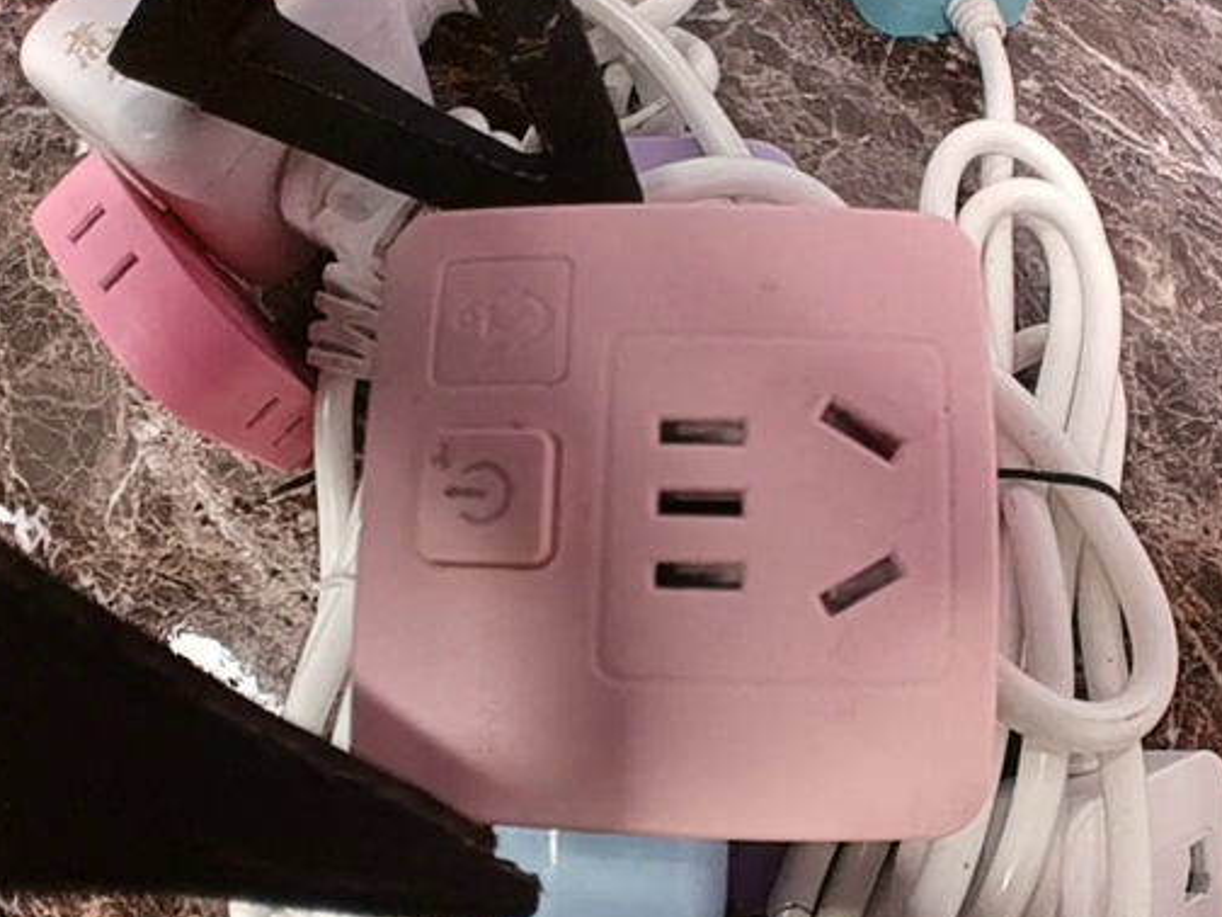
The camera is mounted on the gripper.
Teleop here, how wide is the pink block at 675,593 so I can set the jaws, in cm? approx. 5.6 centimeters
The pink block at 675,593 — depth, in cm? approx. 7.0 centimeters
